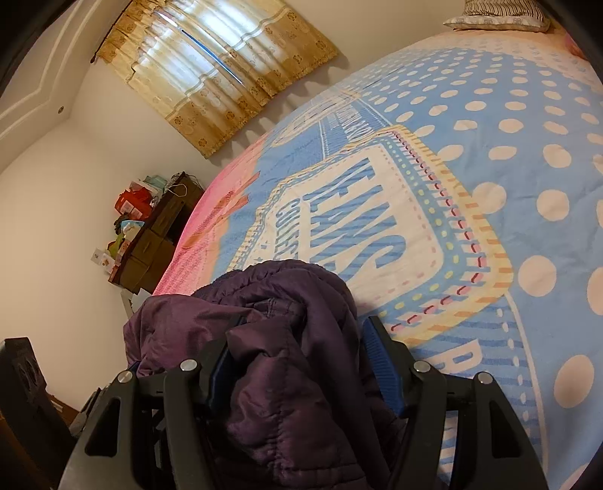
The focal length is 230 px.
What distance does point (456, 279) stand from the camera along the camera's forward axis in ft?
0.39

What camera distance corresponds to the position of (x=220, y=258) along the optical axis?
399mm

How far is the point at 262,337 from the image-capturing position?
8.8 centimetres

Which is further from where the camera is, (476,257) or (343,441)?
(476,257)

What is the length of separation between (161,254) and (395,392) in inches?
69.25

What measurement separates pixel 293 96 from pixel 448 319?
1870 mm

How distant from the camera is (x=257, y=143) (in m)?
0.94

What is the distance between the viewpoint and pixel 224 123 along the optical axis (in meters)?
1.56

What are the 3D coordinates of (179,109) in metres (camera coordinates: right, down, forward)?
(-1.039, -1.247, 1.429)

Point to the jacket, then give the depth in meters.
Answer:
(279, 377), 0.075 meters

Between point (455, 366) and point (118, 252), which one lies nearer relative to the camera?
point (455, 366)

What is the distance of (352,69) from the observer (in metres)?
1.26

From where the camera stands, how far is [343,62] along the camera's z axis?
1.23 metres

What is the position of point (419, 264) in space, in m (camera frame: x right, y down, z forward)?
(0.079, 0.004, 0.145)

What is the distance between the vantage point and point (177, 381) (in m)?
0.06

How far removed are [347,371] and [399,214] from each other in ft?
0.46

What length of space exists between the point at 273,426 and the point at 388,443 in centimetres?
6.4
